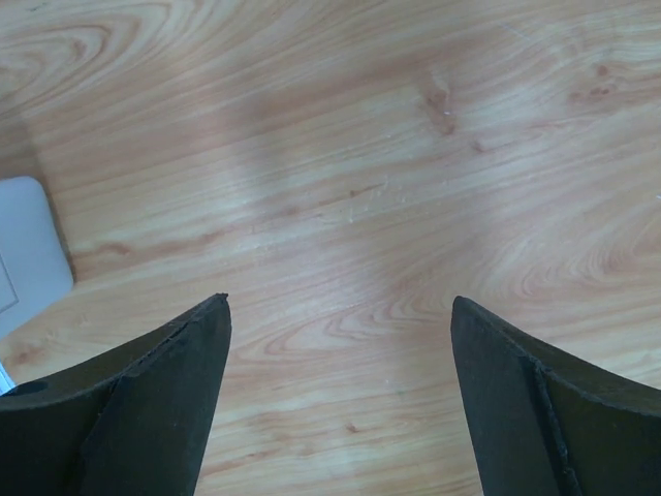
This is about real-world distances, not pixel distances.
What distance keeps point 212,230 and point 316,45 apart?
0.123 metres

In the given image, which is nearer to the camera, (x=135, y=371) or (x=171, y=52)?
(x=135, y=371)

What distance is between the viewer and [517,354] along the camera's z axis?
0.094m

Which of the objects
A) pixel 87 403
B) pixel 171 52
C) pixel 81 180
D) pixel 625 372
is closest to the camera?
pixel 87 403

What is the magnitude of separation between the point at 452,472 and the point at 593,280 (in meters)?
0.172

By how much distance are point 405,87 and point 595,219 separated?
0.141 m

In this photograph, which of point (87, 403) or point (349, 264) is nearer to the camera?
point (87, 403)

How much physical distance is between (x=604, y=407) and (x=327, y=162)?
0.706ft

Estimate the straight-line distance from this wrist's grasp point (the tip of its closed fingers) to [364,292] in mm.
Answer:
137

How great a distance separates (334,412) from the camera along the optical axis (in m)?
0.312

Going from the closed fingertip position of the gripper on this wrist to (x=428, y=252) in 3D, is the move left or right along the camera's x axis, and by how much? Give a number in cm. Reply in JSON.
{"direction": "right", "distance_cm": 5.7}

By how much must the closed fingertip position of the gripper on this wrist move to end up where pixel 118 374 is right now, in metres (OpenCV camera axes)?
(-0.041, 0.004, -0.068)

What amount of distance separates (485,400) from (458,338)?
30mm

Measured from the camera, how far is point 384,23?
0.238 meters

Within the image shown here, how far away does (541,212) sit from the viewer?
10.48 inches

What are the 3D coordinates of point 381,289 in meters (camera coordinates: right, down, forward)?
(0.033, 0.027, 0.284)

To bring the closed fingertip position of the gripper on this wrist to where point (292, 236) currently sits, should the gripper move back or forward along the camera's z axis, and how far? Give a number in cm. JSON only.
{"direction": "forward", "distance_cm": 12.6}

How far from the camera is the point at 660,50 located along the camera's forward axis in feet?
0.778

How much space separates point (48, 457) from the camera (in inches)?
2.28

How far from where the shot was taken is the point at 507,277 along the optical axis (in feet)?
0.915

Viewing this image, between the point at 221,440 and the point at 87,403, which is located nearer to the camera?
the point at 87,403

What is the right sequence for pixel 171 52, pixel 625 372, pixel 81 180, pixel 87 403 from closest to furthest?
pixel 87 403
pixel 171 52
pixel 81 180
pixel 625 372

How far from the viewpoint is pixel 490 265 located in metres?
0.277

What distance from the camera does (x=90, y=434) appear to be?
0.067 meters

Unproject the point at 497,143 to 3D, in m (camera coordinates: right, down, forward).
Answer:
(0.096, -0.061, 0.255)

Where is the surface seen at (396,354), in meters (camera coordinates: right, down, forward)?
(0.044, 0.072, 0.298)

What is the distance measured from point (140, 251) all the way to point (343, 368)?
0.151 metres
